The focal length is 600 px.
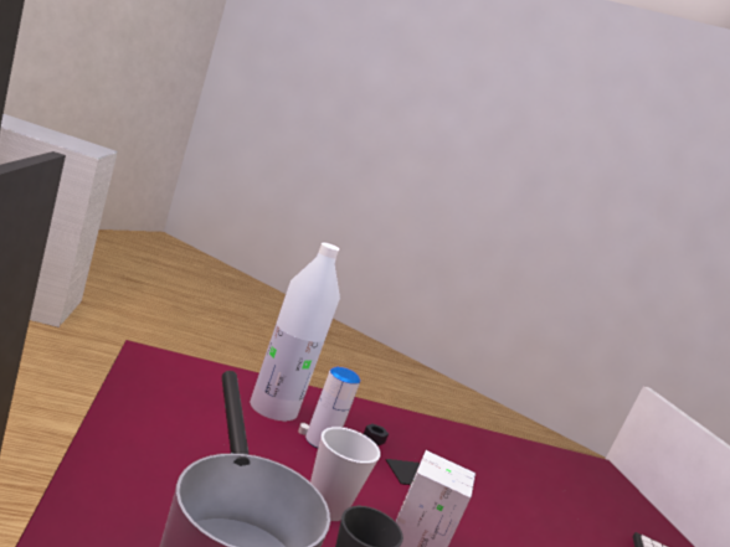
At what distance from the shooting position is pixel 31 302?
1067 millimetres

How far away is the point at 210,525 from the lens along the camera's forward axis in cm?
70.5

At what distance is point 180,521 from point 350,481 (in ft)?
0.85

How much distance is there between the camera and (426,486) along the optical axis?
0.77 meters

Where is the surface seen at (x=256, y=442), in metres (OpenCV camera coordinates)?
(-0.172, 0.267, 0.928)

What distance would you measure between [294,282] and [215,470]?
37.4 centimetres

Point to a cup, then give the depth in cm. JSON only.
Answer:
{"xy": [340, 470], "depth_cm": 77.1}

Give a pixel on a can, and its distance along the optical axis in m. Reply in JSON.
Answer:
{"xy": [333, 403], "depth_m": 0.953}

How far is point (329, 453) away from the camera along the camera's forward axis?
2.539ft

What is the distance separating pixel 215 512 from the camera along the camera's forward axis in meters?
0.72

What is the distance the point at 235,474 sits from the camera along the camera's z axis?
0.71 meters

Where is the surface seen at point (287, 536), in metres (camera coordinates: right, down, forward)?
(-0.095, 0.323, 0.712)

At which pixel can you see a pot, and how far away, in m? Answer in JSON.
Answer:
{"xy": [245, 520], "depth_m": 0.730}

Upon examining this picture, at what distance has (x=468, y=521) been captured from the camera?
91.9 cm

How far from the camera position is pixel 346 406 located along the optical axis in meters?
0.96
